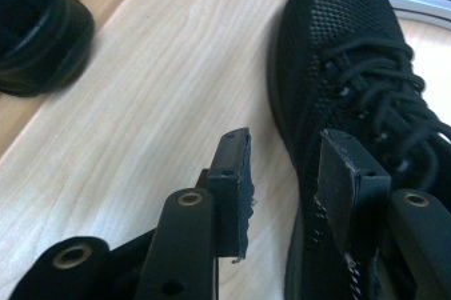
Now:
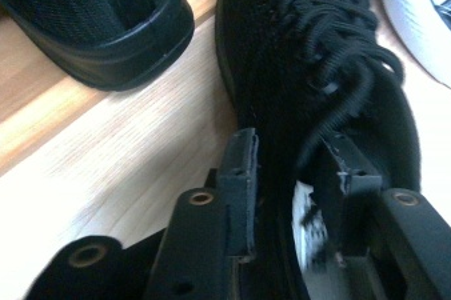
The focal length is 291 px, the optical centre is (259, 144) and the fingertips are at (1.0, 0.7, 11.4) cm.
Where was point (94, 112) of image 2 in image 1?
[37, 118]
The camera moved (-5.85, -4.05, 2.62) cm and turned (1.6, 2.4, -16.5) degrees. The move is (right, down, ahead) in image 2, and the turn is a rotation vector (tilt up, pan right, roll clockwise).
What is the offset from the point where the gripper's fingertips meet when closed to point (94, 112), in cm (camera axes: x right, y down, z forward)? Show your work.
In image 1: (37, 118)
Lens distortion: small
Without the rotation = (37, 118) rotated by (-1.6, -2.4, 16.5) degrees = (35, 60)
Shift in x = 35 − 94 = -59 px
Pixels from centre = 35 − 259 = -224 px
Depth = (focal length × move right − pixels from centre × move ahead) / shift = (291 × (-5.85) − (-224) × 2.62) / (-59) = (-1702.35 − (-586.88)) / (-59) = -1115.47 / (-59) = 18.9 cm
Right of the camera = (x − centre x) × depth / focal length = (94 − 259) × 18.9 / 291 = -10.7 cm
Down from the camera = (y − centre y) × depth / focal length = (112 − 144) × 18.9 / 291 = -2.1 cm
From the fingertips = (right, down, depth) − fingertips = (-10.7, -2.1, 18.9) − (1.0, 0.7, 11.4) = (-11.7, -2.8, 7.5) cm
Would closing now pinch that exact spot? no
